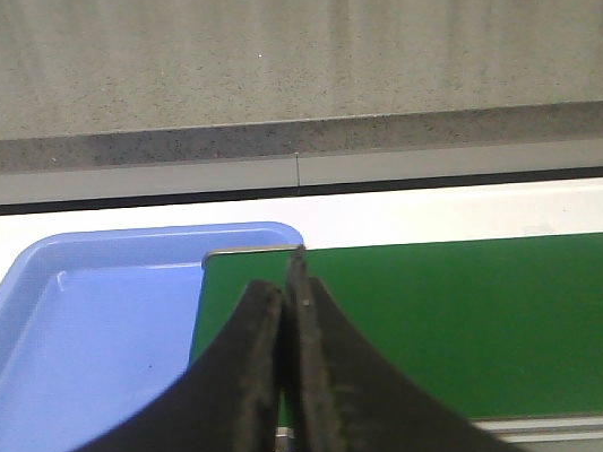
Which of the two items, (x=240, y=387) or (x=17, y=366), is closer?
(x=240, y=387)

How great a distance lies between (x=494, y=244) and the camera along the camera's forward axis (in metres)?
0.431

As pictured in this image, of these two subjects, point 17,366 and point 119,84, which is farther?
point 119,84

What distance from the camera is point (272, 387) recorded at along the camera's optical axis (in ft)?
0.295

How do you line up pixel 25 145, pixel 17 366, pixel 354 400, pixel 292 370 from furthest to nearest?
pixel 25 145
pixel 17 366
pixel 292 370
pixel 354 400

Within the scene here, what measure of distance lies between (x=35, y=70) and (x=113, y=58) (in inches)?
3.91

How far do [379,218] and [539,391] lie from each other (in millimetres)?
272

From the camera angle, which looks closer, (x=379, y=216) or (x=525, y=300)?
(x=525, y=300)

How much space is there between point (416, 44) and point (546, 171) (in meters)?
0.230

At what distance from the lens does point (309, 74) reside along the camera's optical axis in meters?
0.652

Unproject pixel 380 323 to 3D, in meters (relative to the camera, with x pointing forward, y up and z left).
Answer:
(0.375, -0.064, -0.052)

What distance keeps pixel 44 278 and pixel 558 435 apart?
42.8 centimetres

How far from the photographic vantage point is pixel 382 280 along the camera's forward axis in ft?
1.334

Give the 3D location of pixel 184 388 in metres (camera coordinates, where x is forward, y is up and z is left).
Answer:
(0.077, -0.022, 0.016)

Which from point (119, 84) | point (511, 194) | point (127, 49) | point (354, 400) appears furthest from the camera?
point (127, 49)

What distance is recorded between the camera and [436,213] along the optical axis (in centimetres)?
57.9

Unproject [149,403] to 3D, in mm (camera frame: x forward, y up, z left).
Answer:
(73, -23, 20)

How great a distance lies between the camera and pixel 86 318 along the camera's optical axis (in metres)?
0.481

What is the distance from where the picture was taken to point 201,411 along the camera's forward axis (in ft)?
0.232

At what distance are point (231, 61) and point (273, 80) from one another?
0.087 m

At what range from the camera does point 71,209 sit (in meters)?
0.616

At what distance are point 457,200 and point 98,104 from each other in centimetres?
40.8

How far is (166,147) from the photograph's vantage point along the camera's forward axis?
0.570 meters
